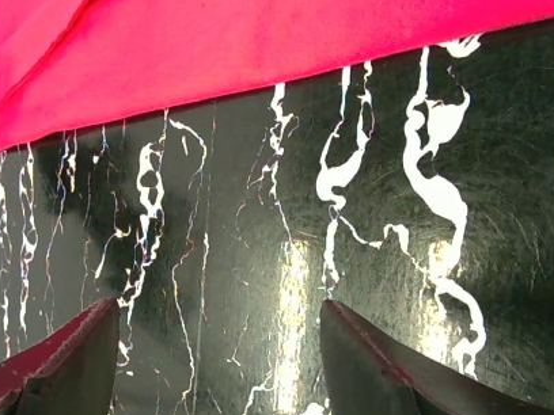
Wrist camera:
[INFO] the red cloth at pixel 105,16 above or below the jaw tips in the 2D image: above
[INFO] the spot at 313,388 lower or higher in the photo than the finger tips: lower
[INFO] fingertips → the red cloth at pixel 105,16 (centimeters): 26.3
